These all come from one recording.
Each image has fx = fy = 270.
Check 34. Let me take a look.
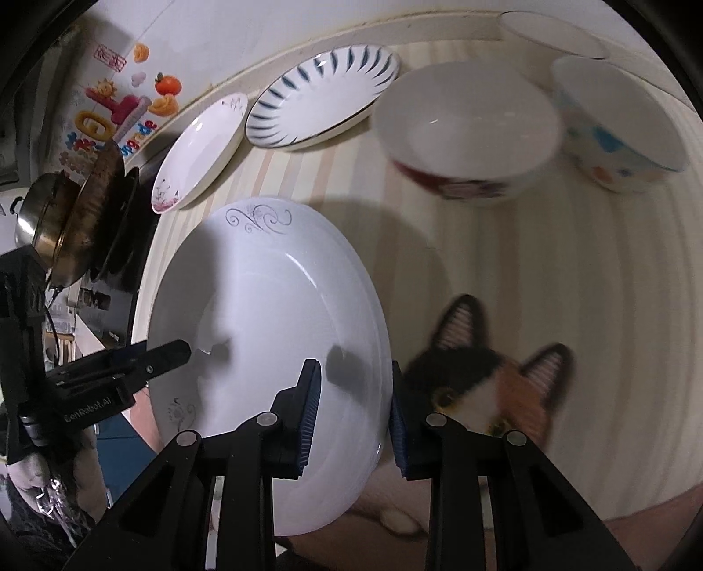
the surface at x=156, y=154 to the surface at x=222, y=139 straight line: 293 millimetres
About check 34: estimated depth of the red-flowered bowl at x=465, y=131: 163 millimetres
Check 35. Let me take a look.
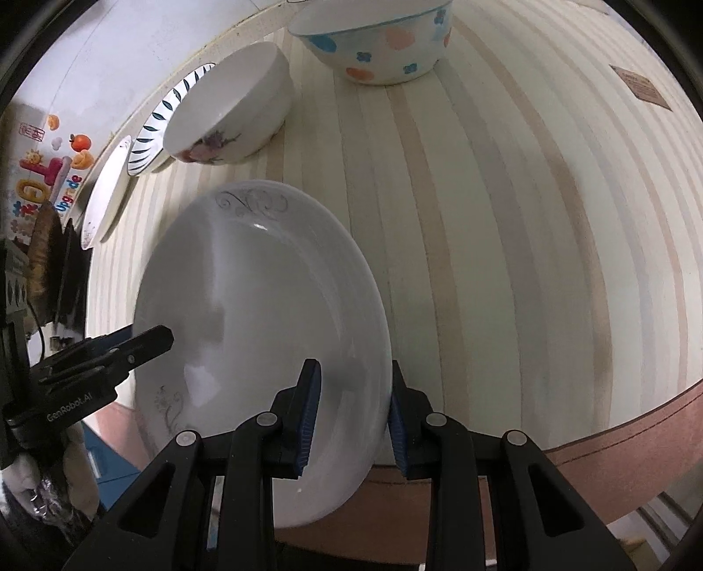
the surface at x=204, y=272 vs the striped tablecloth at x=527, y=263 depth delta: 40 millimetres
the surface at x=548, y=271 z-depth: 112 millimetres
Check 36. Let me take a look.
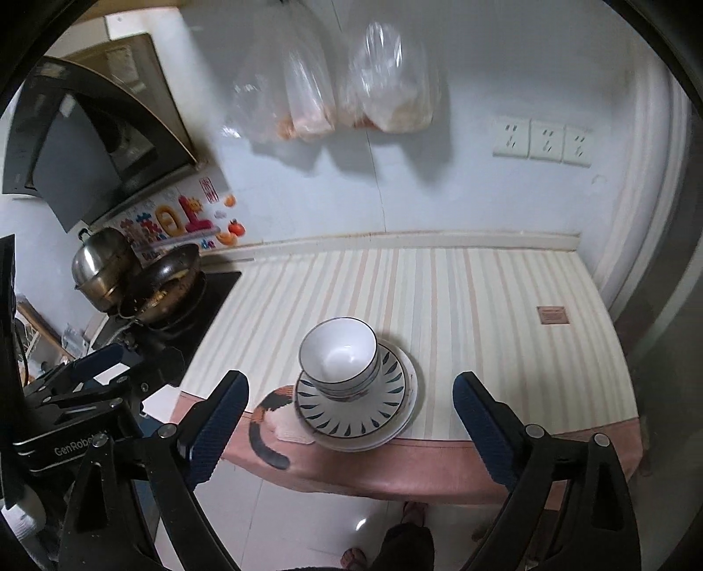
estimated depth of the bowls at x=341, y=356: 416 millimetres
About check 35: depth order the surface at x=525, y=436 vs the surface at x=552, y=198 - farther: the surface at x=552, y=198
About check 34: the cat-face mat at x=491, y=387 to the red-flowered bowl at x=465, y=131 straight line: 177 millimetres
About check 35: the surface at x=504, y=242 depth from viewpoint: 121 millimetres
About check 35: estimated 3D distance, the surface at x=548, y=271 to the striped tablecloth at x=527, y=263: 13 millimetres
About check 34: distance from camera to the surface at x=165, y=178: 295 millimetres
